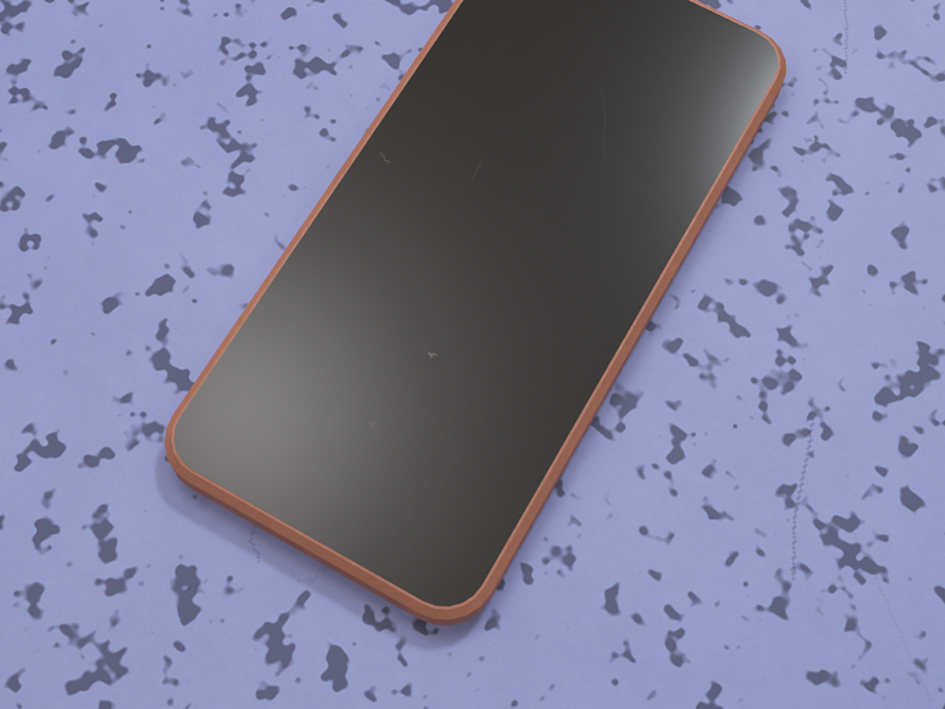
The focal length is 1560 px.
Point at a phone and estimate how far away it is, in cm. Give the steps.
Pixel: (474, 288)
Opposite edges: (334, 178), (632, 349)
Span in pixels = √((632 − 334)² + (349 − 178)²) = 344 px
Real span ≈ 6.8 cm
Depth = focal length × real span / span in pixels = 1560 × 6.8 / 344 = 30.8 cm
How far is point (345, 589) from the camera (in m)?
0.287
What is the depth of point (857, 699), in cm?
28.2
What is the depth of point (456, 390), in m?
0.294
